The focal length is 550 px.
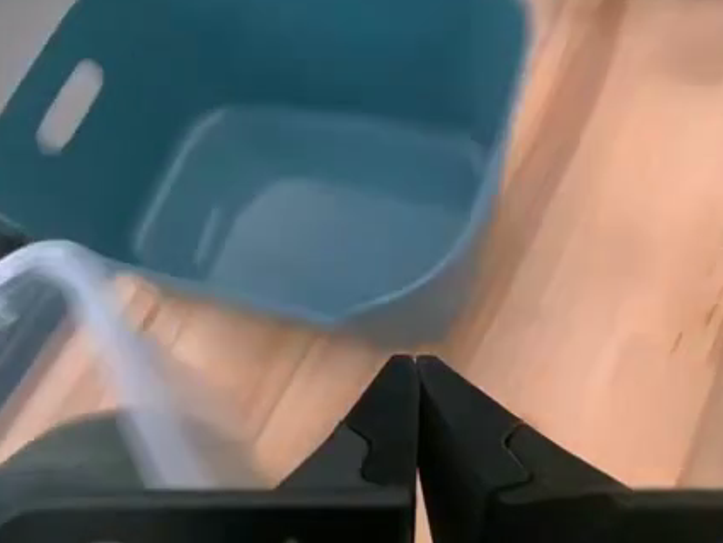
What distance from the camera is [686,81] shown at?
35.8cm

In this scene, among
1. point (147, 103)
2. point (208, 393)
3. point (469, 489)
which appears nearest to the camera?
point (469, 489)

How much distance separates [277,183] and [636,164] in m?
0.237

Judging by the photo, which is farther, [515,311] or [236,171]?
[236,171]

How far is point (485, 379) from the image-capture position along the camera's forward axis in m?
0.308

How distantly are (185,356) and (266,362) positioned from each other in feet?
0.189

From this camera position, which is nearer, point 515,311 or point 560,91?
point 515,311

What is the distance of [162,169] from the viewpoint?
41.6cm

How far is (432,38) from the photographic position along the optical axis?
30.9cm

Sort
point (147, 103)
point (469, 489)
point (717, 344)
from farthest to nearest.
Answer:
point (147, 103)
point (717, 344)
point (469, 489)

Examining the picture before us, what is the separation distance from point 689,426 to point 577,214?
134mm

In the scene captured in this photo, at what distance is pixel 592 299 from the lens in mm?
313

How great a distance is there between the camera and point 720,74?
1.162 ft

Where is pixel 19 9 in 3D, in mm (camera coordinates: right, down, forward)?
(-1286, -982, 2096)

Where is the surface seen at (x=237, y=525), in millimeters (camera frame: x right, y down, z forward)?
(-8, 16, 34)

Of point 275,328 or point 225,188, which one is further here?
point 225,188

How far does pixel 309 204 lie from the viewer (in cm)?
38.3

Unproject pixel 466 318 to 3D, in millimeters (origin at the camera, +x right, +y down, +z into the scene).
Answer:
(62, 28, 325)

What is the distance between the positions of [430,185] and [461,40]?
9.5 centimetres

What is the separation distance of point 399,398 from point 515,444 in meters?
0.021

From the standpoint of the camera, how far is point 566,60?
0.386m

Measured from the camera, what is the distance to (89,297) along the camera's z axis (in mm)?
208

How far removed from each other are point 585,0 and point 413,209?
0.207m
